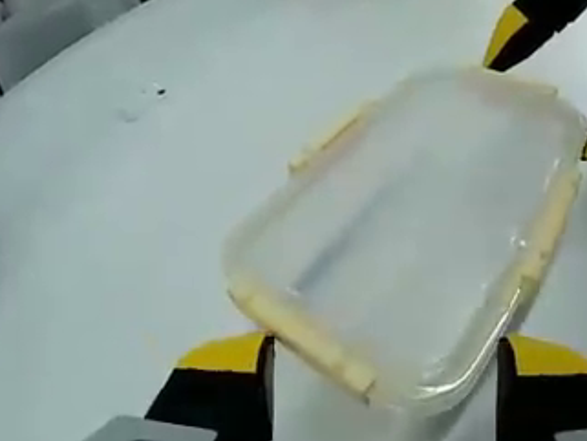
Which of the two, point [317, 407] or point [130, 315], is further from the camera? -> Point [130, 315]
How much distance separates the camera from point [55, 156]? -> 400 millimetres
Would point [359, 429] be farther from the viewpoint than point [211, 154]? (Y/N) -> N
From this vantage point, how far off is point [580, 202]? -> 193 millimetres
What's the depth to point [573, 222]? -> 187 millimetres
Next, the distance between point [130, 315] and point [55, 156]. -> 280 millimetres
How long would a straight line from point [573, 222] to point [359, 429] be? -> 169 millimetres
